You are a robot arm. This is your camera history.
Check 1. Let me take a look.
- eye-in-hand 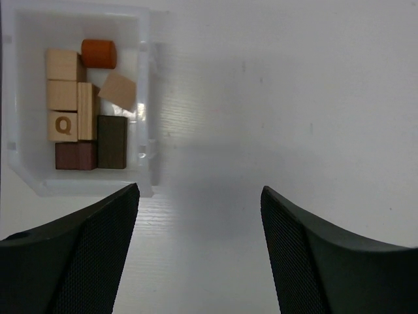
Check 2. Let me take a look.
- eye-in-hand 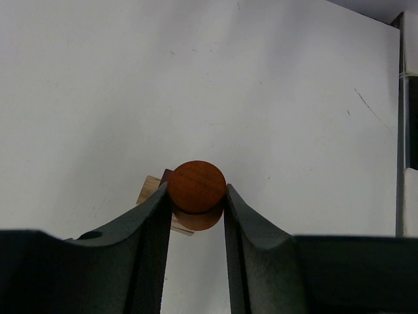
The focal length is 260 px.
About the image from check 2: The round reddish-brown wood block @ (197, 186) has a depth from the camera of 12.6 centimetres.
